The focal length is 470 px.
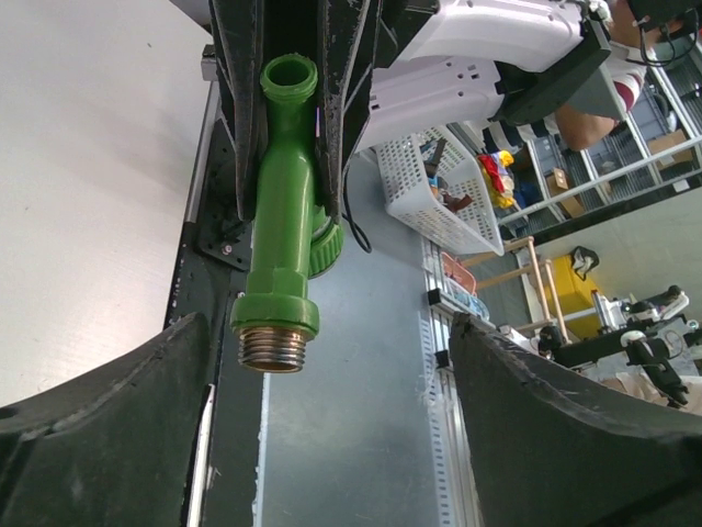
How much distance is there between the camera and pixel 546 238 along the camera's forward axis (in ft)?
14.272

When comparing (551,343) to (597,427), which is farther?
(551,343)

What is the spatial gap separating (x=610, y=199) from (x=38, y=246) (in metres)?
4.515

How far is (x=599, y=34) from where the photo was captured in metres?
0.411

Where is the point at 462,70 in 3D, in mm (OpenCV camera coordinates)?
(108, -187, 462)

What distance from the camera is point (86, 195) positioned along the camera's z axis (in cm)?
42.2

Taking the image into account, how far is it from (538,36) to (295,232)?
34.2 cm

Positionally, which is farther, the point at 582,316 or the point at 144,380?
the point at 582,316

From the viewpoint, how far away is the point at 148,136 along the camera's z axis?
50.3 cm

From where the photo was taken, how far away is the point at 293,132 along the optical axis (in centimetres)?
16.2

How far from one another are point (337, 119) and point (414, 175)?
68.4 centimetres

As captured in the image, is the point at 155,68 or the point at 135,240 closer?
the point at 135,240

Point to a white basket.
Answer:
(438, 198)

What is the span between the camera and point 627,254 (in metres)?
4.227

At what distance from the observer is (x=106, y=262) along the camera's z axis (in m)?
0.416

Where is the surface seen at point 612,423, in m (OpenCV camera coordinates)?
(0.036, 0.022, 0.065)

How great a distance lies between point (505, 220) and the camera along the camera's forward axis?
4.311m

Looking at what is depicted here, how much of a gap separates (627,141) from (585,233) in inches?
32.85
